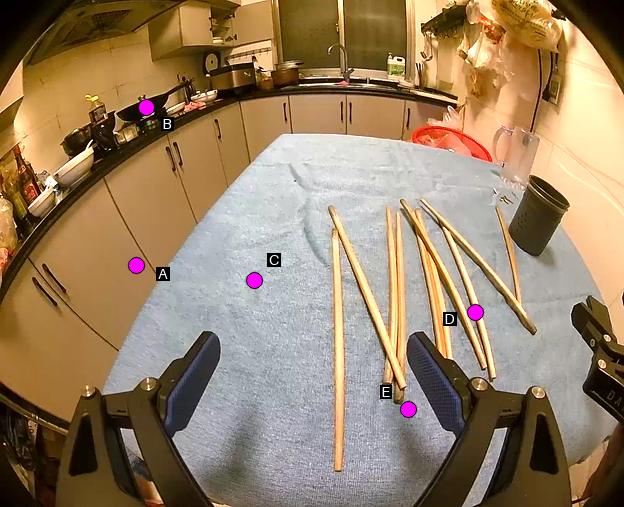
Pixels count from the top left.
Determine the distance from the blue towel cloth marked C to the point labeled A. 869 millimeters
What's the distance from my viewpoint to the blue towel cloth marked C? About 233 millimeters from the camera.
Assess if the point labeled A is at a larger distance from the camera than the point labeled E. yes
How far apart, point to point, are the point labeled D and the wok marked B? Looks like 1481 millimeters.
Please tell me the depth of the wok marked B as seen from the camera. The depth is 806 millimeters.
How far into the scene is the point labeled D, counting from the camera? 192 millimeters, roughly.
